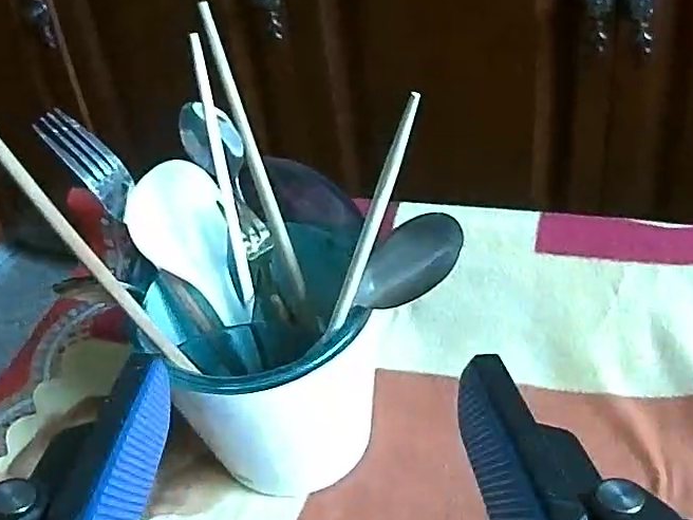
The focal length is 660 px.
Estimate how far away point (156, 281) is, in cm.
31.7
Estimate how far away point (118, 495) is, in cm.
8.6
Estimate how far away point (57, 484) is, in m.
0.080
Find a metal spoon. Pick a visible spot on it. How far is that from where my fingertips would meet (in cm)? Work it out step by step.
Where the fingertips would meet: pixel (310, 384), depth ≈ 12.9 cm
Metal spoon: pixel (417, 254), depth ≈ 25.5 cm
Ahead = object depth - fingertip depth = 25.5 - 12.9 = 12.6 cm
Right of the fingertips ≈ 4.3 cm
Down from the fingertips ≈ -1.7 cm
Total distance = √(ahead² + right² + down²) = √(12.6² + 4.3² + (-1.7)²) = 13.4 cm
